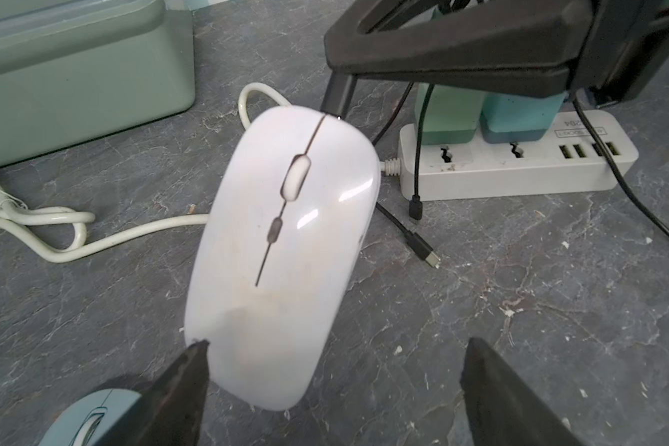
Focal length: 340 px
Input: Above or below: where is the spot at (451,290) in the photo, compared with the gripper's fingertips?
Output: above
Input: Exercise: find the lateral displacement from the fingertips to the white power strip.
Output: 9.9 centimeters to the right
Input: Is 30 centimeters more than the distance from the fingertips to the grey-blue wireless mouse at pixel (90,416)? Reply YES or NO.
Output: YES
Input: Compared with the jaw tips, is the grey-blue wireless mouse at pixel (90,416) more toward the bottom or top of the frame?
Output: bottom
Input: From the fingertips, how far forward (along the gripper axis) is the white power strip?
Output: 14.6 centimeters
